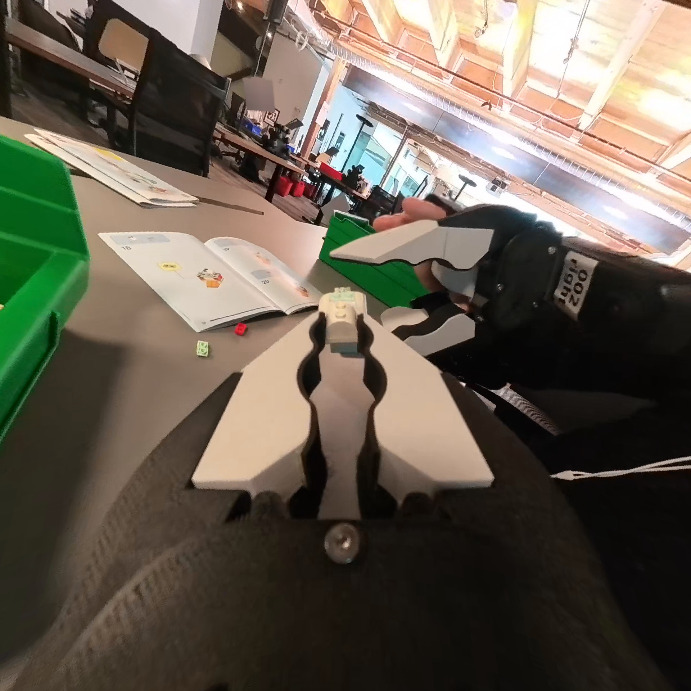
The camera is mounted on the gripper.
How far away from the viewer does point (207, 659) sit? 3.8 centimeters
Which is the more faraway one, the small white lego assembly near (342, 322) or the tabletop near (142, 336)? The tabletop
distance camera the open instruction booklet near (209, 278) 32.3 centimeters
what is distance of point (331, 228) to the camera 59.4 centimeters
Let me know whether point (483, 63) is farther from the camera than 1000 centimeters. No
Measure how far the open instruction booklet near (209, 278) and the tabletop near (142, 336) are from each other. 11.9 centimeters
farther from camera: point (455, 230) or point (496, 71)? Point (496, 71)
